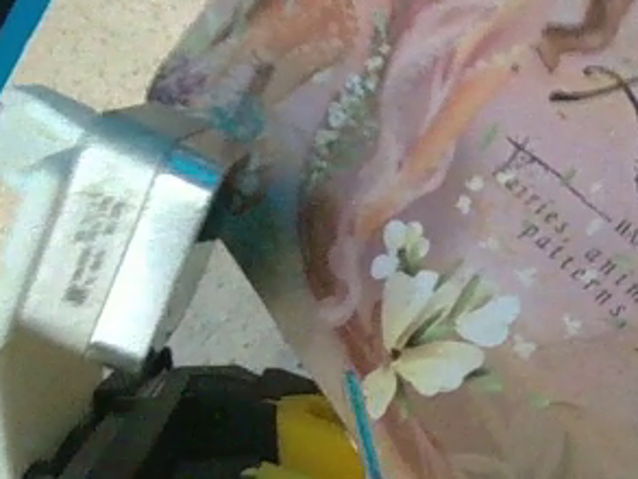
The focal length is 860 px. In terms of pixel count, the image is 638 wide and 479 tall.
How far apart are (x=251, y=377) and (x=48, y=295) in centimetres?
6.8

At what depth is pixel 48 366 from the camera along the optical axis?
0.534 feet

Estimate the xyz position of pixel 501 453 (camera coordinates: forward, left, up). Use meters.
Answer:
(0.138, -0.030, -0.035)

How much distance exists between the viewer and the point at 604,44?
148 millimetres

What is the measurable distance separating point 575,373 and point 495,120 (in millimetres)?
52

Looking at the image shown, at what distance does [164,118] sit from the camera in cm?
16.5

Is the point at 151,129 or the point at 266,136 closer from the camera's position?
the point at 151,129

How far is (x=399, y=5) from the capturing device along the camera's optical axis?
186 mm

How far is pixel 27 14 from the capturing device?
58.6 centimetres

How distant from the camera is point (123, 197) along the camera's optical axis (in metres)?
0.146

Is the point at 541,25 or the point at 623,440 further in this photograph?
the point at 541,25

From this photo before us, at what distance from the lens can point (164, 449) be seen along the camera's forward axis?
0.169 m

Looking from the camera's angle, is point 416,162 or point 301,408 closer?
point 416,162

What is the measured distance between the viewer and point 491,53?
0.541ft

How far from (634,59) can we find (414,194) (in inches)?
1.92

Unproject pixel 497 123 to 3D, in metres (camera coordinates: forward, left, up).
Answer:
(0.159, -0.034, 0.022)

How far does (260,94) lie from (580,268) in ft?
0.330

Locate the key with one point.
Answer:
[373, 471]
